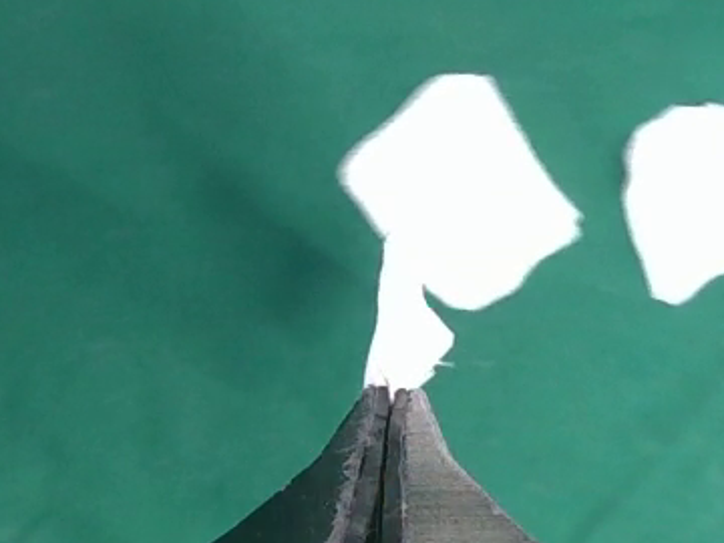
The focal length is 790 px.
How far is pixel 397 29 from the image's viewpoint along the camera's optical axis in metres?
0.221

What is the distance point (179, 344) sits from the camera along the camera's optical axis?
0.745 feet

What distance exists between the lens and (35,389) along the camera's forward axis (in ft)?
0.711

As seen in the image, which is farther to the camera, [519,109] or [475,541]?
[519,109]

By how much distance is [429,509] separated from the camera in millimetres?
87

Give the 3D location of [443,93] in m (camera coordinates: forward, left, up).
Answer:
(0.232, -0.025, 0.053)

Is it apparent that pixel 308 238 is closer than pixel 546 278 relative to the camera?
Yes

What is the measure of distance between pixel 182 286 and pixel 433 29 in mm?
102

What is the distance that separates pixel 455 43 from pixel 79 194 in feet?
0.367

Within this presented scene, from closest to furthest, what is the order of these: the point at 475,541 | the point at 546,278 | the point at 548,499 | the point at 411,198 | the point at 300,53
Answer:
1. the point at 475,541
2. the point at 300,53
3. the point at 411,198
4. the point at 546,278
5. the point at 548,499

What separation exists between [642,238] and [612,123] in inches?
1.82

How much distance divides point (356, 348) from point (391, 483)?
15.0cm

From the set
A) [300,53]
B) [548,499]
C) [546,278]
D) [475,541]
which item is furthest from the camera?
[548,499]

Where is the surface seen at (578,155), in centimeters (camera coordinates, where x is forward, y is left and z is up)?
(25.6, -7.2, 3.9)

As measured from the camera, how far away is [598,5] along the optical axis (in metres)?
0.242

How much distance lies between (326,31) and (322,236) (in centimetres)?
5.8

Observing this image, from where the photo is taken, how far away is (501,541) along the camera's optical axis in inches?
3.04

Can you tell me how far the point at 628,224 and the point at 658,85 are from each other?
0.162ft

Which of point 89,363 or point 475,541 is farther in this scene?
point 89,363

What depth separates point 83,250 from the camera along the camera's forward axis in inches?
8.27

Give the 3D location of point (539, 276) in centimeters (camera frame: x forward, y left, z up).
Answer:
(26.6, -6.1, -0.2)

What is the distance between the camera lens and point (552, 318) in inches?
10.77

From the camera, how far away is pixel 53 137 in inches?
7.84
